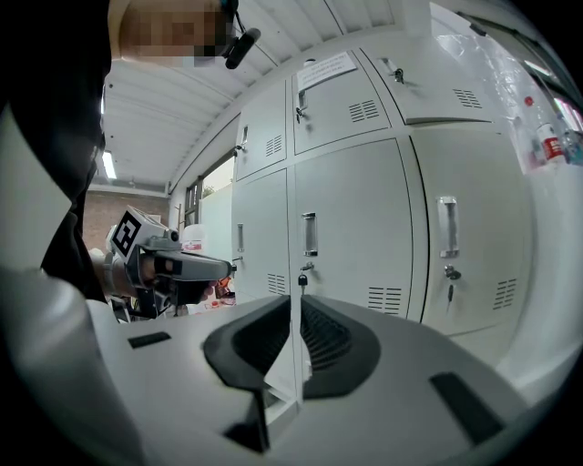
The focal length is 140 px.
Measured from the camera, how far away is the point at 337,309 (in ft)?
0.259

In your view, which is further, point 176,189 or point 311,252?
point 176,189

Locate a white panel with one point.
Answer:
(547, 292)

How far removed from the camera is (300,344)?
34.1 centimetres

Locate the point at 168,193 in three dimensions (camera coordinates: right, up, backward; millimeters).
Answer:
(-4108, 1161, -3477)

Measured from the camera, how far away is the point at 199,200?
279.1 centimetres

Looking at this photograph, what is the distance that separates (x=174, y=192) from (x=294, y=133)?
4979 mm

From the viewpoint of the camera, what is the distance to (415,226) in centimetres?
21.1

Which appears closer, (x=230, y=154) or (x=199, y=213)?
(x=230, y=154)

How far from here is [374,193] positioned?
255mm

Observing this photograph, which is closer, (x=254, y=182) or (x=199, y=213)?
(x=254, y=182)

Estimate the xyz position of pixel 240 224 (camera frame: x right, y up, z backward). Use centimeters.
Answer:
(-20.5, 1.8, -50.2)

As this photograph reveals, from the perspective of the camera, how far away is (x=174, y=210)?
3.363m

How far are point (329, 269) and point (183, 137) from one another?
3172mm

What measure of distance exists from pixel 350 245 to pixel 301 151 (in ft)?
0.934

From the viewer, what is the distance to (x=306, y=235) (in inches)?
13.51

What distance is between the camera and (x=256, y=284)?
0.444 metres

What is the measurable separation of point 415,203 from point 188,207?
4585mm
